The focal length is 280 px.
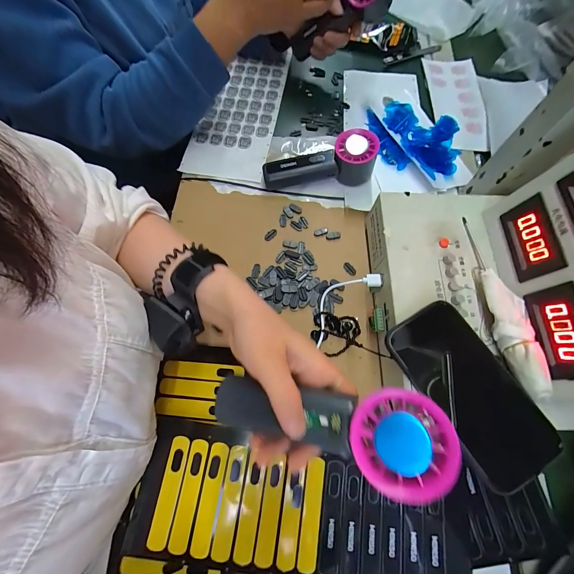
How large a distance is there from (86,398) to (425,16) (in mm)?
955

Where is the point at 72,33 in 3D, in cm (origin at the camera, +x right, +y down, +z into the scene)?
(-25.0, -29.5, 33.1)

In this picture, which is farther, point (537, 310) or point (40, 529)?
point (537, 310)

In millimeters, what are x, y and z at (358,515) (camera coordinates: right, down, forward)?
(69, 222, 277)

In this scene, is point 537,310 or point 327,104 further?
point 327,104

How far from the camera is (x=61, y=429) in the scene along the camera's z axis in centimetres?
17.1

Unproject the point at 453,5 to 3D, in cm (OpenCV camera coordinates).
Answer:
(38.1, -64.3, 65.1)

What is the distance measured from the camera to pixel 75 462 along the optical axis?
0.589 ft

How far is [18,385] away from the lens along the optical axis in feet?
0.476

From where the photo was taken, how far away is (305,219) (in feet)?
1.297

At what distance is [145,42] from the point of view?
15.70 inches

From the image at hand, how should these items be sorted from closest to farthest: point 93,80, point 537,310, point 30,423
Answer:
point 30,423, point 537,310, point 93,80

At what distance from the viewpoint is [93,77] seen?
34.5 cm

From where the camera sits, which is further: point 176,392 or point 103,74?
point 103,74

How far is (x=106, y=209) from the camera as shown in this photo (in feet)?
0.875

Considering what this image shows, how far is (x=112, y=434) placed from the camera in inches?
7.96

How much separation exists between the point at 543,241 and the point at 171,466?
412mm

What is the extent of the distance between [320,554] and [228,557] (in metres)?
0.084

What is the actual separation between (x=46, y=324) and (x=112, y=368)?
0.174 ft

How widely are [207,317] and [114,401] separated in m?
0.093

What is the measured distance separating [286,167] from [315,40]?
23.4cm

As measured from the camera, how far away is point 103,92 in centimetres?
35.9

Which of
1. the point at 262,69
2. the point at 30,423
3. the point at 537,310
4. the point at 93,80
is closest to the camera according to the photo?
the point at 30,423
